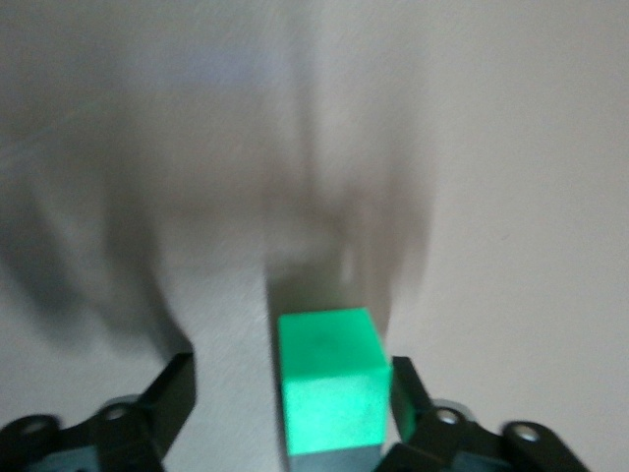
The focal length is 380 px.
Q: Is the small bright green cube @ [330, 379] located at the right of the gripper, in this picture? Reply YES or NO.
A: YES.
